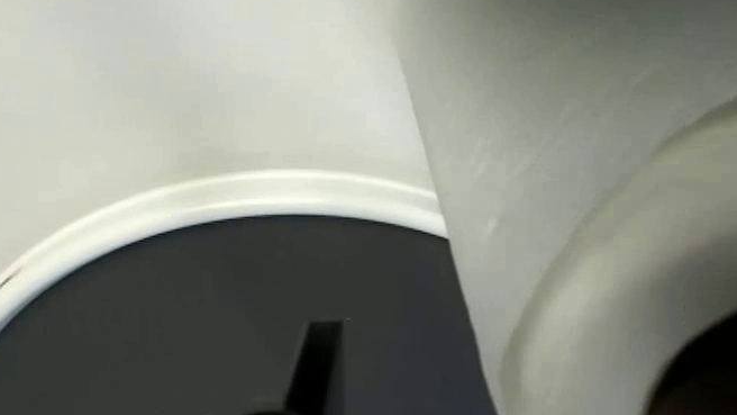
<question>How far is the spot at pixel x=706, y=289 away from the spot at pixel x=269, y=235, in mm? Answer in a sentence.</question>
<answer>The direct distance between the spot at pixel x=706, y=289 and the spot at pixel x=269, y=235 works out to 309 millimetres.</answer>
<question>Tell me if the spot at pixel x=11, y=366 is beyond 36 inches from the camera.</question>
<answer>No</answer>
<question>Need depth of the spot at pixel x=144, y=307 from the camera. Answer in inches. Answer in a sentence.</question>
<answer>The distance from the camera to the spot at pixel x=144, y=307 is 17.3 inches.</answer>
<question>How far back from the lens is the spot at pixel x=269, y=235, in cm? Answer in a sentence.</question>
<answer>In camera coordinates, the spot at pixel x=269, y=235 has a depth of 42.1 centimetres.</answer>
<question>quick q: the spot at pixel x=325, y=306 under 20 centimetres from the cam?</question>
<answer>No</answer>
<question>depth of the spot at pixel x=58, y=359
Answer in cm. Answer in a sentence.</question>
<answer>The spot at pixel x=58, y=359 appears at a camera distance of 45.2 centimetres.</answer>
